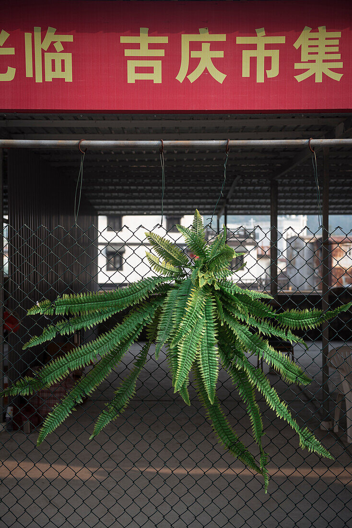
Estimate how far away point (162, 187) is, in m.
1.737
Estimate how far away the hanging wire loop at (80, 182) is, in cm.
177.1
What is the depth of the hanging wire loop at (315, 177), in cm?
174.3
